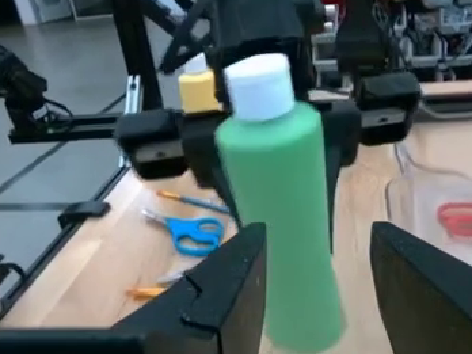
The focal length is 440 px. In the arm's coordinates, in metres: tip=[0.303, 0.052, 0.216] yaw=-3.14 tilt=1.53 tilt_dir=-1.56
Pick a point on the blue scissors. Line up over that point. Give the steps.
Blue scissors: pixel (201, 231)
Going straight down, the gripper lands: below the picture
Error right in the picture: about -0.116 m
Error up in the picture: about 0.319 m
Picture right, in the arm's axes = (cos(yaw), sin(yaw)) = (cos(-3.14), sin(-3.14)) = (-1.000, -0.002)
Picture up, in the arm's axes = (-sin(yaw), cos(yaw)) = (0.002, -1.000)
Move = error right * picture right + error up * picture up = -0.116 * (-1.000, -0.002) + 0.319 * (0.002, -1.000) = (0.117, -0.319) m
Goal = tip + move = (0.303, 0.052) + (0.117, -0.319) = (0.420, -0.267) m
Distance to move = sqrt(0.117^2 + (-0.319)^2) = 0.340 m
Already lined up (within 0.02 m)? 0.340 >= 0.02, so no
